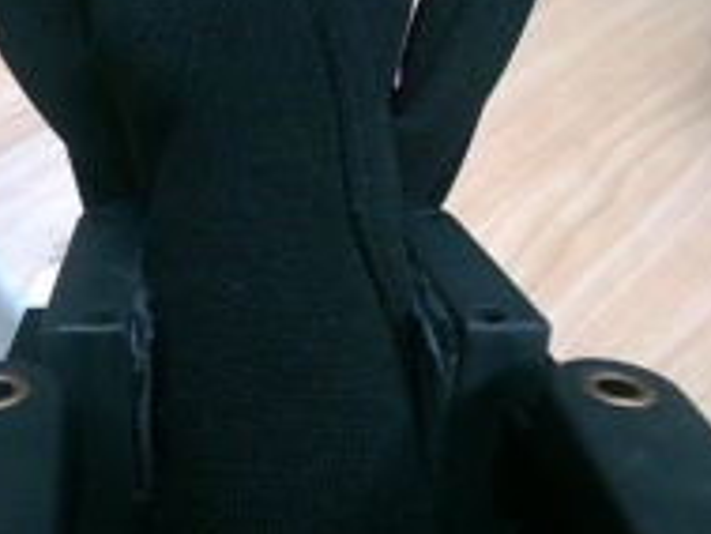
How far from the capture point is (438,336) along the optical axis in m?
0.087

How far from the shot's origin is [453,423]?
87 mm

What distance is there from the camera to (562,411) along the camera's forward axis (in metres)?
0.078

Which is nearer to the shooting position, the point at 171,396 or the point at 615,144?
the point at 171,396

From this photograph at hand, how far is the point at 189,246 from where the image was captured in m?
0.089

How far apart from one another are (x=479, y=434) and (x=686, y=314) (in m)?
0.361

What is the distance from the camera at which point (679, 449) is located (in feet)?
0.242

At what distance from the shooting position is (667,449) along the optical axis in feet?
0.241

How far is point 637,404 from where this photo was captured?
0.261 feet

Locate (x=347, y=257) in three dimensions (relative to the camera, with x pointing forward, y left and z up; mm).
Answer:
(90, 1, 1)

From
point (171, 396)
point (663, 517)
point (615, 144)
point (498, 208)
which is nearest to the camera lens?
point (663, 517)

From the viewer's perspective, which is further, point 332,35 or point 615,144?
point 615,144

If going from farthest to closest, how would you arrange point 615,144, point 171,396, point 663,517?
point 615,144, point 171,396, point 663,517

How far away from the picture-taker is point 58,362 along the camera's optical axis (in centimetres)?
7.8

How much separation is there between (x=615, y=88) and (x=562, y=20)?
0.050 metres

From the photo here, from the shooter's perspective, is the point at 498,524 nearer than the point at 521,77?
Yes

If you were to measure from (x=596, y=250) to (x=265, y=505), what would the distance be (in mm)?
360

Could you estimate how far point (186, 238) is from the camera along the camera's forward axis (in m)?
0.089

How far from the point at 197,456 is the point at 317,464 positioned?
0.013 meters

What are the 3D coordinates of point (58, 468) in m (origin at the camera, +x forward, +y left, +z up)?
(0.063, 0.024, -0.016)

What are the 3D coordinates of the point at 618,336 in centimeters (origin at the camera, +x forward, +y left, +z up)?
(40.1, -11.8, -3.2)
